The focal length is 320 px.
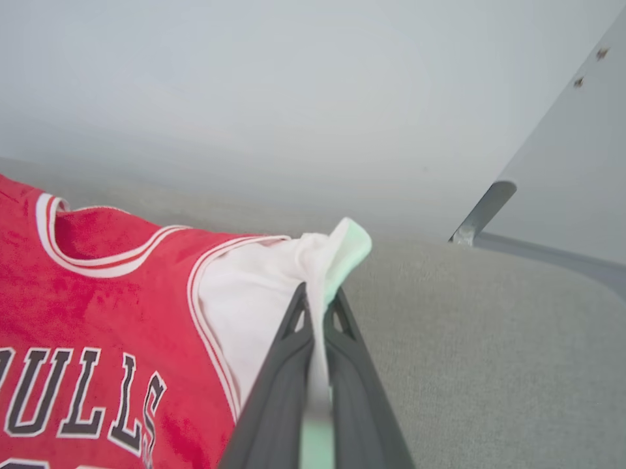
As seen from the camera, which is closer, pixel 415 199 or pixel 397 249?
pixel 397 249

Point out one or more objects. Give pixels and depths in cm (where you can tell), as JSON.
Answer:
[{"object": "grey cushion", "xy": [486, 364], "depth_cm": 31.1}, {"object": "grey metal bar", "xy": [480, 212]}]

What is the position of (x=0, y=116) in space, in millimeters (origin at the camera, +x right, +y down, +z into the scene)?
(-533, -201, 537)

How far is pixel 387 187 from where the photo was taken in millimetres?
527

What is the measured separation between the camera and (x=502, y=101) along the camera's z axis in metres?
0.368

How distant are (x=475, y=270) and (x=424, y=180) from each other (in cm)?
18.1

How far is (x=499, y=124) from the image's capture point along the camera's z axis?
393 mm

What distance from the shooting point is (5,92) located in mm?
484

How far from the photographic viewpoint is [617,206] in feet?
1.748

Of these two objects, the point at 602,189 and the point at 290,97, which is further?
the point at 602,189

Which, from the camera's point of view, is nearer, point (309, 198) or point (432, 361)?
point (432, 361)

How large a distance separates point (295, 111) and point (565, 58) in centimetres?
30.1

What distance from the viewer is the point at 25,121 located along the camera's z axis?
0.536 meters

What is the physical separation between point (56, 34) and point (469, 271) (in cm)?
57.4

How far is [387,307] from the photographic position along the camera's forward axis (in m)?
0.331

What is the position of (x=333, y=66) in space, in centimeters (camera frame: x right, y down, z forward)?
(2.4, -19.2, 37.0)

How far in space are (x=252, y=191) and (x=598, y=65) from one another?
0.516 meters

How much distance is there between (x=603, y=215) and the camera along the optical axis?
1.832 feet
